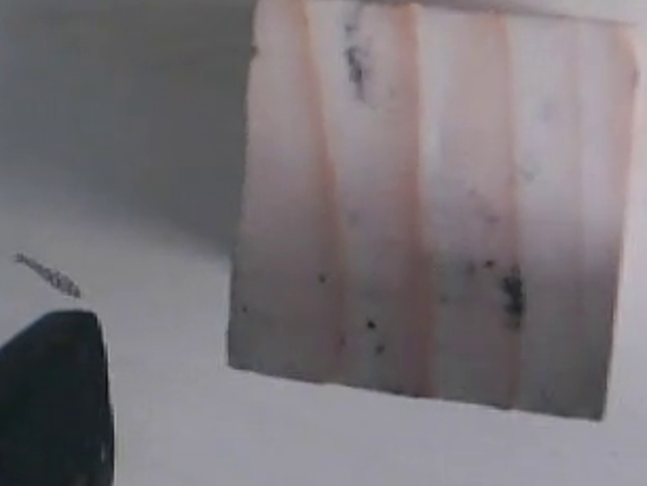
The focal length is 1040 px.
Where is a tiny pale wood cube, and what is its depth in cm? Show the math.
Location: (430, 250)
Opposite edges: (414, 397), (451, 12)
Size in pixels = √((451 − 414)² + (397 − 12)²) = 387 px
True size ≈ 4.9 cm
Distance = focal length × true size / size in pixels = 1040 × 4.9 / 387 = 13.2 cm
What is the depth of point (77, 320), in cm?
11.3
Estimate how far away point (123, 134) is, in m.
0.188
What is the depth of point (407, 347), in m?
0.133
